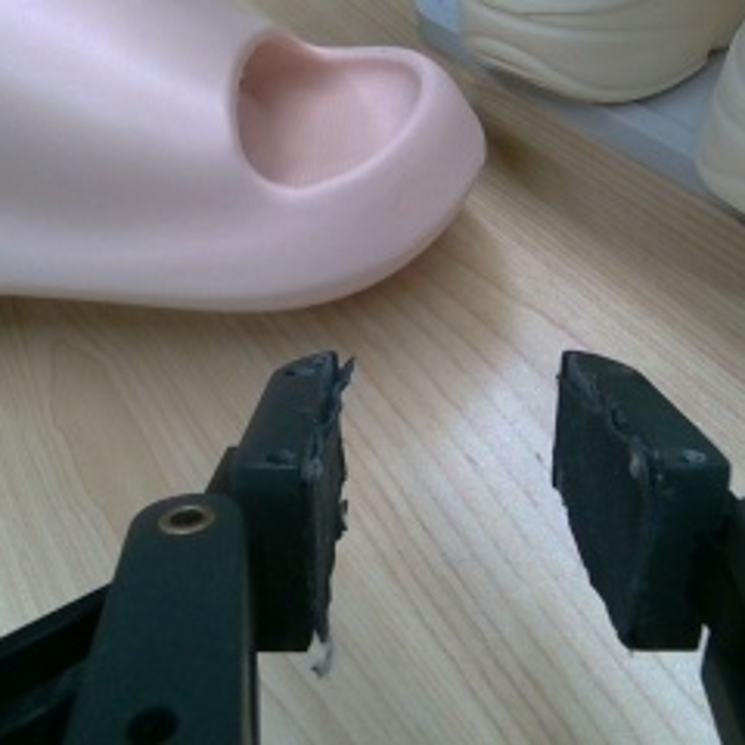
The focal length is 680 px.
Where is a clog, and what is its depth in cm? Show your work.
Pixel: (600, 51)
Endpoints: (473, 51), (709, 51)
Span in pixels = 709 − 473 = 236 px
True span ≈ 7.3 cm
Distance from the camera = focal length × true span / span in pixels = 680 × 7.3 / 236 = 21.0 cm
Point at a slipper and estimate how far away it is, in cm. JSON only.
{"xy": [119, 150], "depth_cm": 17.4}
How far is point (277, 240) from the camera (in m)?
0.177
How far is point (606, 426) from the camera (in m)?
0.084
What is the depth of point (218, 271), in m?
0.183
